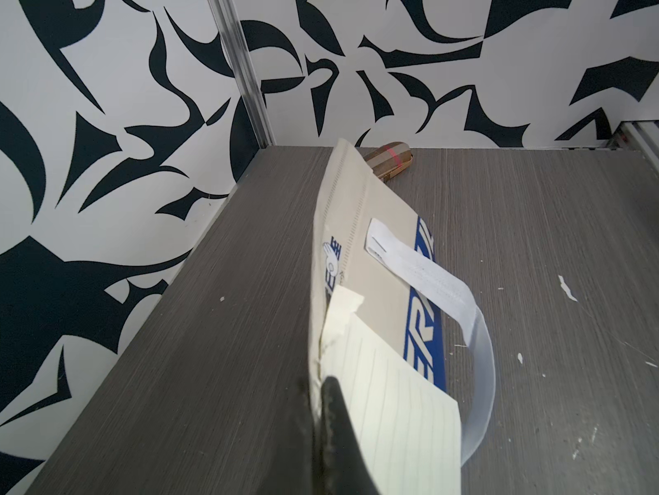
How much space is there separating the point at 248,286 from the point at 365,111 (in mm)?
440

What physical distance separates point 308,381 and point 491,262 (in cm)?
38.7

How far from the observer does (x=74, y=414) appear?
34.4 cm

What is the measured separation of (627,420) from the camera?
0.914ft

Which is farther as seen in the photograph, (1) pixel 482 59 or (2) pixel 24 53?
(1) pixel 482 59

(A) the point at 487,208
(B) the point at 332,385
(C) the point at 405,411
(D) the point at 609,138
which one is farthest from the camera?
(D) the point at 609,138

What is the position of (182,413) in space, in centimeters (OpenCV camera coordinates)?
(-17.7, 18.5, 32.4)

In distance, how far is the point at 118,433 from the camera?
0.319m

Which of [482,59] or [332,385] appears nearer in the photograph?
[332,385]

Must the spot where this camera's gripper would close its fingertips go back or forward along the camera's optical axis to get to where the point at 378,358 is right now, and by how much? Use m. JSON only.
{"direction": "forward", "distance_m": 0.029}

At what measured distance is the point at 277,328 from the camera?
376 millimetres

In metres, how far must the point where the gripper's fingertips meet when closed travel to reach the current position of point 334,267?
0.056

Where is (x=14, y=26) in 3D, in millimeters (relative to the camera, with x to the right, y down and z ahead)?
(-328, -215, 258)

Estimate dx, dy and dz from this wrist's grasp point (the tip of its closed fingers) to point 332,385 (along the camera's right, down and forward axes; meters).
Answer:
(0.007, -0.008, -0.012)

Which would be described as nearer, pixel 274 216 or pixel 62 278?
pixel 62 278

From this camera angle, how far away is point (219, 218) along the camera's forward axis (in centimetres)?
54.3

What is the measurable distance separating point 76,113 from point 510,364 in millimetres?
579

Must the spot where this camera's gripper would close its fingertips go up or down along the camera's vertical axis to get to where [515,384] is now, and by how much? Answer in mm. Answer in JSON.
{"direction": "down", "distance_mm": 86}

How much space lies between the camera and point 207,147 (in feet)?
1.725

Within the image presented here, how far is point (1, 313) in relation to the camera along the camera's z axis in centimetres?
27.1

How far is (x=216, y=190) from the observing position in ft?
1.839

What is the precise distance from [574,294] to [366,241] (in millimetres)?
336

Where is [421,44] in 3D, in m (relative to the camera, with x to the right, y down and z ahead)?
(0.167, -0.349, 0.506)

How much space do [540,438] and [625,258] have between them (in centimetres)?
25.6

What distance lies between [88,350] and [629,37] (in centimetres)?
90.5

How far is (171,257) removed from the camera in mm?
468

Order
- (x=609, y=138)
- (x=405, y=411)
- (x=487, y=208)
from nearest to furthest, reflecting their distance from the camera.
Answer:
1. (x=405, y=411)
2. (x=487, y=208)
3. (x=609, y=138)
